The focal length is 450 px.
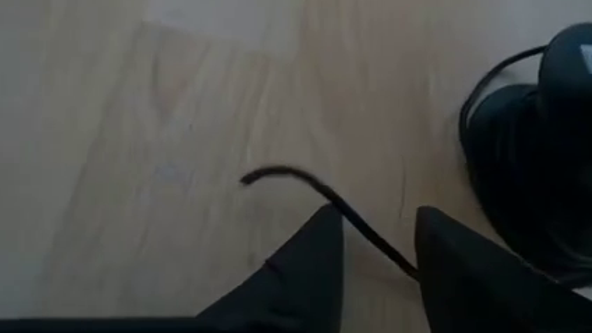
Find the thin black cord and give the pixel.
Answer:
[366,231]

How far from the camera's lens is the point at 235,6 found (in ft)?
0.438

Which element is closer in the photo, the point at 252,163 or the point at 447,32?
the point at 252,163

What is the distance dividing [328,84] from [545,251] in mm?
74

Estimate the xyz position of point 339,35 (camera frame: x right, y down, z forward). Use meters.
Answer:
(0.014, -0.040, 0.139)

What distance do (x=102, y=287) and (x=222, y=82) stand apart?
0.186 ft

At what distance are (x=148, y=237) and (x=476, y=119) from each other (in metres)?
0.096

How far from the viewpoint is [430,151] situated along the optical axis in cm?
12.9

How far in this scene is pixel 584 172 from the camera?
0.098 m

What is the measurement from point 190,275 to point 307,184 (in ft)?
0.115

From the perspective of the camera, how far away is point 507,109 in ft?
0.418

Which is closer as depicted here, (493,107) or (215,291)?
(215,291)

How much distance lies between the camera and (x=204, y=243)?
10.4 centimetres

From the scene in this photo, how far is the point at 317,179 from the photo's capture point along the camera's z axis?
0.117m

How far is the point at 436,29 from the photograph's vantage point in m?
0.150

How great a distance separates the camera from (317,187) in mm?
116

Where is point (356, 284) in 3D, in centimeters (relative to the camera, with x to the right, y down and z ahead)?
(1.5, 2.8, 10.8)
